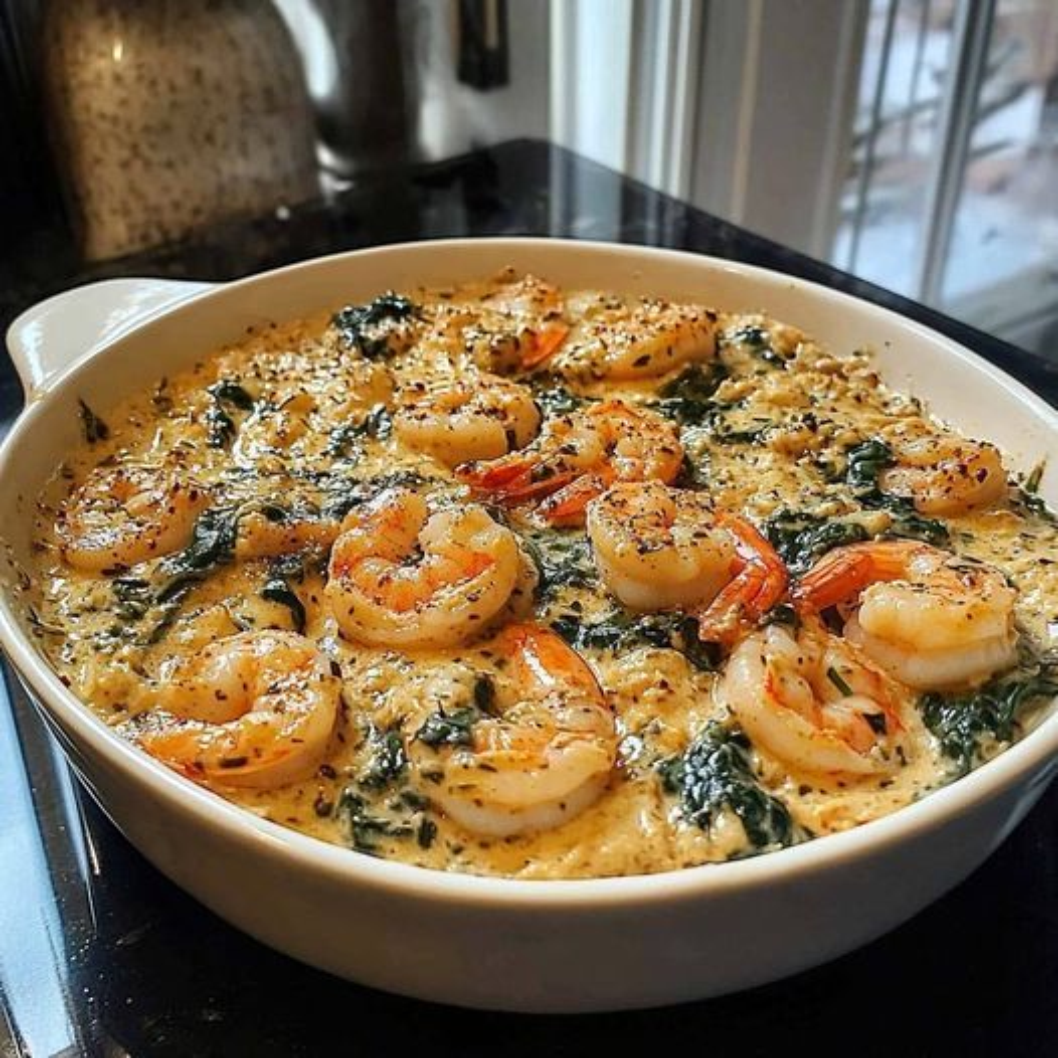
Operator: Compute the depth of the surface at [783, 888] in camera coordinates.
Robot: It's 42.8 cm away.
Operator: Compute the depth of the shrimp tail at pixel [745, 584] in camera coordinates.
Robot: It's 53.0 cm away.
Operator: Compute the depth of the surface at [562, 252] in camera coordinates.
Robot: It's 69.8 cm away.
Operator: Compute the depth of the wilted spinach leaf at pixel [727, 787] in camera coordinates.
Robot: It's 48.0 cm away.
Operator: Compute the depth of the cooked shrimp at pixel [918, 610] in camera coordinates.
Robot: It's 49.9 cm away.
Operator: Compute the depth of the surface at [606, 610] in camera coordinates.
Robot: It's 53.7 cm away.
